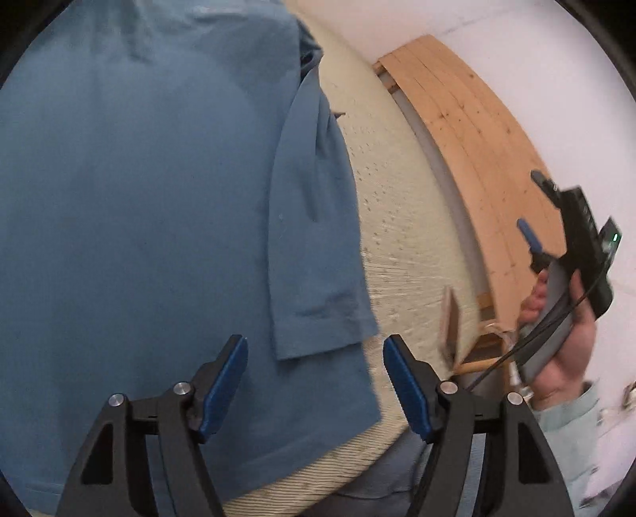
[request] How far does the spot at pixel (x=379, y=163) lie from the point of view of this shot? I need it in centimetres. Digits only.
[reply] 37.4
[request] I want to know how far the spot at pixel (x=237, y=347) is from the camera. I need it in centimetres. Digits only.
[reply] 9.9
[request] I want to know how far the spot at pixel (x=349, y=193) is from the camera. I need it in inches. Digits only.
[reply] 9.7
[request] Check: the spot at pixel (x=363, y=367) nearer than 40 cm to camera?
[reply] Yes
